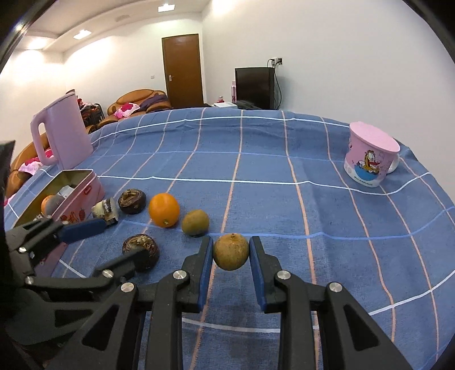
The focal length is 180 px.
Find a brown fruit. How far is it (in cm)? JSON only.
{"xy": [231, 249], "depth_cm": 10.8}
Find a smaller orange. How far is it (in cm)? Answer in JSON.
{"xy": [163, 206], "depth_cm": 17.5}
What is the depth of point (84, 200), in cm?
19.2
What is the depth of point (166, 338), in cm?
4.0
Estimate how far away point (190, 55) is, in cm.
304.8
